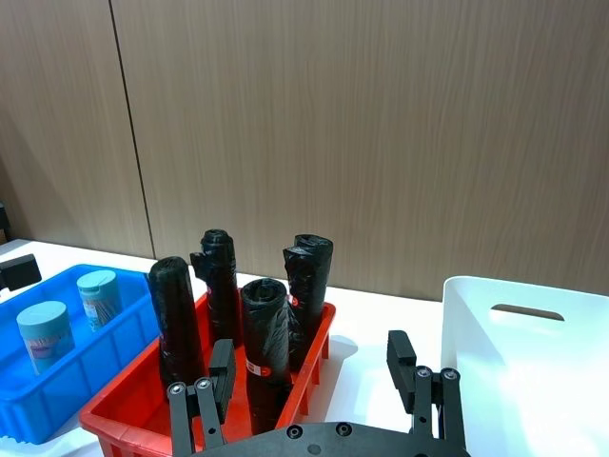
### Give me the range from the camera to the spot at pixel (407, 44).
approx. 19.6 inches

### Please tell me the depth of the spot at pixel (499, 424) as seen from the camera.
approx. 15.6 inches

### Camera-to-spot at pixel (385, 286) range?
approx. 25.2 inches

